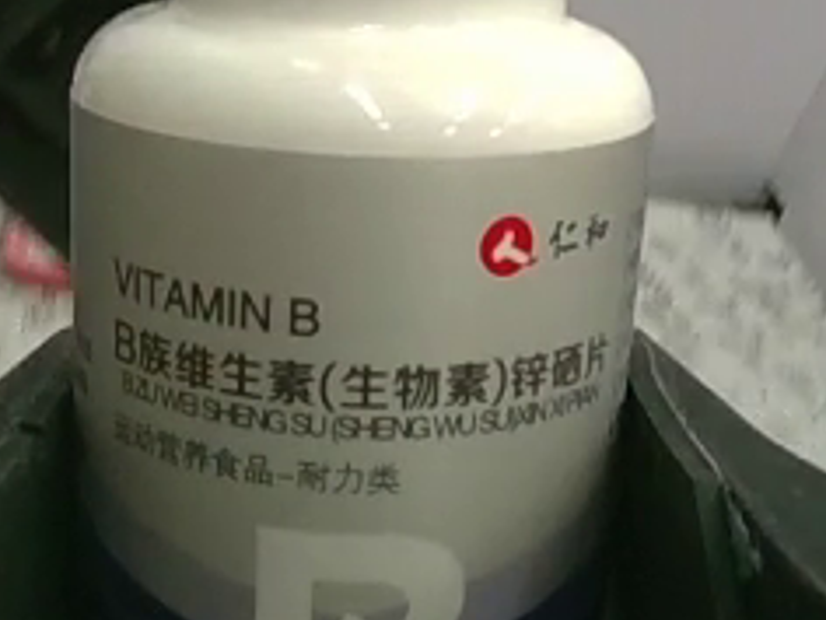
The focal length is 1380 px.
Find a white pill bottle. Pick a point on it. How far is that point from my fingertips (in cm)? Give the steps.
Where the fingertips would meet: pixel (352, 357), depth ≈ 14.9 cm
White pill bottle: pixel (358, 166), depth ≈ 9.7 cm
Forward = object depth − fingertip depth = 9.7 − 14.9 = -5.2 cm
Right of the fingertips ≈ 0.1 cm
Down from the fingertips ≈ -2.0 cm
Total distance = √(forward² + right² + down²) = √((-5.2)² + 0.1² + (-2.0)²) = 5.6 cm
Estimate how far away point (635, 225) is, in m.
0.114
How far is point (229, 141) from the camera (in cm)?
9.9
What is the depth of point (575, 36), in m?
0.109
